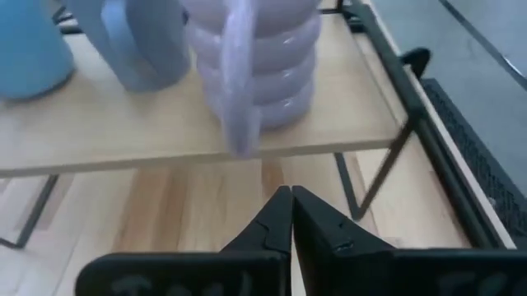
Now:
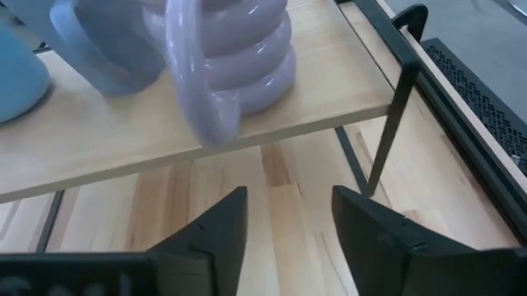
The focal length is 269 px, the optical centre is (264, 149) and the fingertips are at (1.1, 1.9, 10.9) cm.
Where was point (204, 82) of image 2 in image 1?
[248, 97]
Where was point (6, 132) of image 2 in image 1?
[26, 109]
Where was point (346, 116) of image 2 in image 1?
[352, 144]
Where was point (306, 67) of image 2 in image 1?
[321, 93]
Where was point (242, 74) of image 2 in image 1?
[268, 94]
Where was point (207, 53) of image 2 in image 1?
[252, 74]
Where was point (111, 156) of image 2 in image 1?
[127, 150]
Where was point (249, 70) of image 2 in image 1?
[274, 91]
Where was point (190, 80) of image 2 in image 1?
[237, 94]
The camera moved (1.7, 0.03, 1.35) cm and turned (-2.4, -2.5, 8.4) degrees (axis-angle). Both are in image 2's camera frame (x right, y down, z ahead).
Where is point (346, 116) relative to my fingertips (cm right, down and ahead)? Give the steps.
Match in image 1: (352, 144)
Lens distortion: small
Without the rotation = (352, 144) rotated by (2.4, 2.5, -8.4) degrees = (363, 119)
Parallax in x = 363 - 346 = 17 px
Pixels from centre = 363 - 264 = 99 px
Depth = (focal length * move right - pixels from centre * move ahead) / parallax = (269 * 1.7 - 99 * 1.35) / 17 = (457.3 - 133.65) / 17 = 323.65 / 17 = 19.0 cm
Right of the camera = (x - centre x) * depth / focal length = (346 - 264) * 19.0 / 269 = 5.8 cm
Down from the camera = (y - centre y) * depth / focal length = (116 - 149) * 19.0 / 269 = -2.3 cm
Offset = (right, down, depth) - fingertips = (5.8, -2.3, 19.0) - (1.1, 1.9, 10.9) = (4.7, -4.2, 8.1) cm
Between the fingers? no
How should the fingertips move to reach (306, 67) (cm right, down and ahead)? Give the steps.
Match in image 1: (321, 93)
Lens distortion: small
Without the rotation = (321, 93) rotated by (2.4, 2.5, -8.4) degrees = (324, 72)
Parallax in x = 324 - 306 = 18 px
Pixels from centre = 324 - 264 = 60 px
Depth = (focal length * move right - pixels from centre * move ahead) / parallax = (269 * 1.7 - 60 * 1.35) / 18 = (457.3 - 81) / 18 = 376.3 / 18 = 20.9 cm
Right of the camera = (x - centre x) * depth / focal length = (306 - 264) * 20.9 / 269 = 3.3 cm
Down from the camera = (y - centre y) * depth / focal length = (67 - 149) * 20.9 / 269 = -6.4 cm
Offset = (right, down, depth) - fingertips = (3.3, -6.4, 20.9) - (1.1, 1.9, 10.9) = (2.2, -8.3, 10.0) cm
Between the fingers? no
